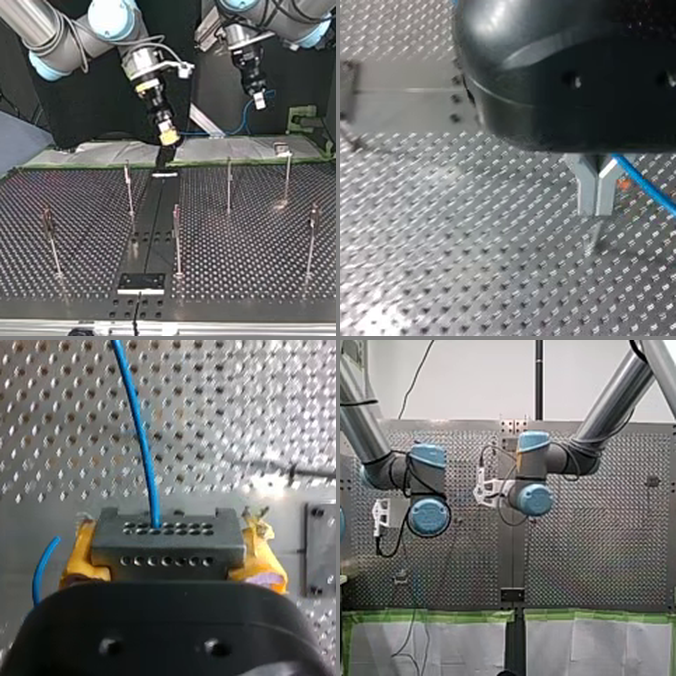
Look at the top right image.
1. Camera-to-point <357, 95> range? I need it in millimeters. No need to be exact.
581 millimeters
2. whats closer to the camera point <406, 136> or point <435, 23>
point <406, 136>
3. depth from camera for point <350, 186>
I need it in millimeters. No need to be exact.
519 millimeters
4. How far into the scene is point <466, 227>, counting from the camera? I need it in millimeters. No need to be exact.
484 millimeters
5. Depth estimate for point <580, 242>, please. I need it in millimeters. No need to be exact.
463 millimeters
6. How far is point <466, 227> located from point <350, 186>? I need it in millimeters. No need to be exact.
145 millimeters
